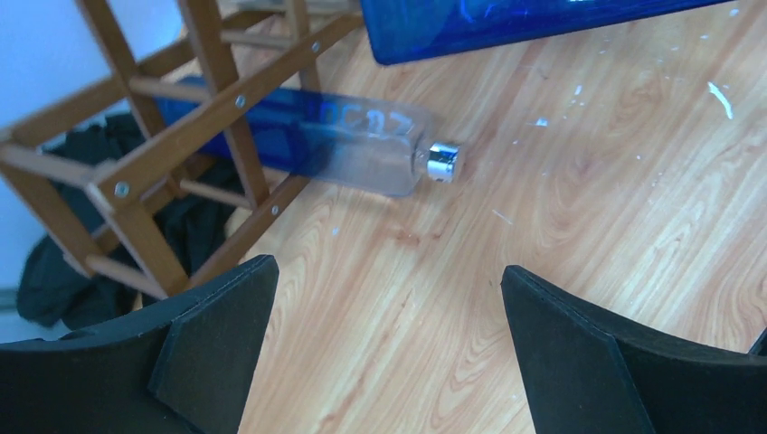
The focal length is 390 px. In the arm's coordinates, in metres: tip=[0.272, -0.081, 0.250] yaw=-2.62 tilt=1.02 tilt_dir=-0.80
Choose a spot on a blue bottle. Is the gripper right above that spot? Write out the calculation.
Blue bottle: at (355, 142)
Spot straight below the gripper: (485, 264)
Error right in the image ≈ -0.086 m
Error up in the image ≈ 0.095 m
Image right, in the arm's axes = (cos(yaw), sin(yaw)) = (cos(-2.62), sin(-2.62)) = (-0.867, -0.498)
Image up, in the arm's axes = (-sin(yaw), cos(yaw)) = (0.498, -0.867)
Move = error right × image right + error up × image up = -0.086 × (-0.867, -0.498) + 0.095 × (0.498, -0.867) = (0.122, -0.040) m
Goal = tip + move = (0.272, -0.081) + (0.122, -0.040) = (0.394, -0.121) m
Distance to move = √(0.122² + (-0.040)²) = 0.128 m
Lined up (within 0.02 m)? 0.128 ≥ 0.02, so no
